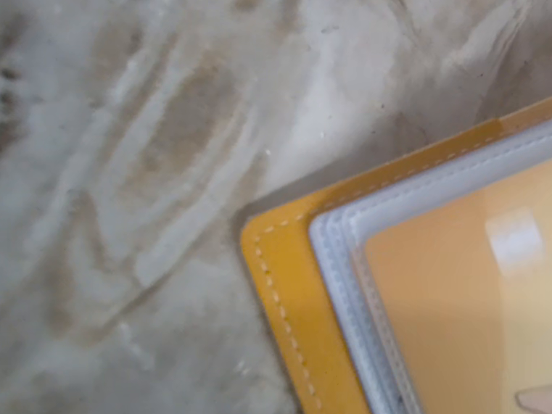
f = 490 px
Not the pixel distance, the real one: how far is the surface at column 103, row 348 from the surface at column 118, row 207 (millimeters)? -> about 22 millimeters
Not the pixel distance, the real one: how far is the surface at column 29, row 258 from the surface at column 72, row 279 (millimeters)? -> about 7 millimeters
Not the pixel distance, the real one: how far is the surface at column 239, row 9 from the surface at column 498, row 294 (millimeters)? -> about 74 millimeters
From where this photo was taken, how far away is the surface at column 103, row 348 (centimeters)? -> about 9.0 centimeters
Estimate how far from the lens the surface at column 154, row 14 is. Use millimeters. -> about 102 millimeters
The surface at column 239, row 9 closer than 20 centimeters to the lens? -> yes
